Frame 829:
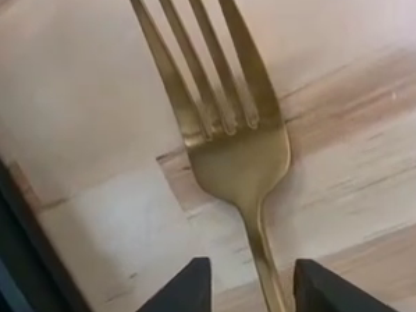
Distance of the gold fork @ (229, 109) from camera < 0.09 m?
nope
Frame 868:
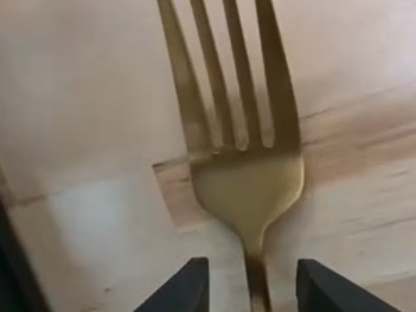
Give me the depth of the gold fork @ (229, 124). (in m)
0.106
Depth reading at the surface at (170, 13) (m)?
0.104
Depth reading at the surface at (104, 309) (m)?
0.125
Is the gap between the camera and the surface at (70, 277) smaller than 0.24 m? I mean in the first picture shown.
yep
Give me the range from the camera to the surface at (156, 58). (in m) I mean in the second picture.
0.107
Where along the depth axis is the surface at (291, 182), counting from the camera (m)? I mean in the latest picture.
0.105
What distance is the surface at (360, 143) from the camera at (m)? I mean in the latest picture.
0.103
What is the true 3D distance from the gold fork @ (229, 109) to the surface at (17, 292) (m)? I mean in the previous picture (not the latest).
0.080
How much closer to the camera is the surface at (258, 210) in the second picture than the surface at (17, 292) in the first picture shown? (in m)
0.020
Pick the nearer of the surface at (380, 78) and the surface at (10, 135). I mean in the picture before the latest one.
surface at (380, 78)
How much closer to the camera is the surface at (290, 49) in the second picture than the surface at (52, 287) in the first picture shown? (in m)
0.034
